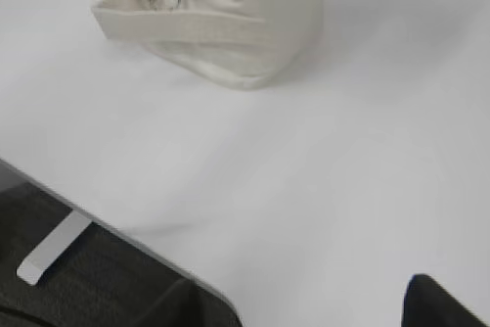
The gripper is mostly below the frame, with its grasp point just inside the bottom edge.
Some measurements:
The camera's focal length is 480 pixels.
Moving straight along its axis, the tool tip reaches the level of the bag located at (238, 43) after 32 centimeters.
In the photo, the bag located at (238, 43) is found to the left of the gripper.
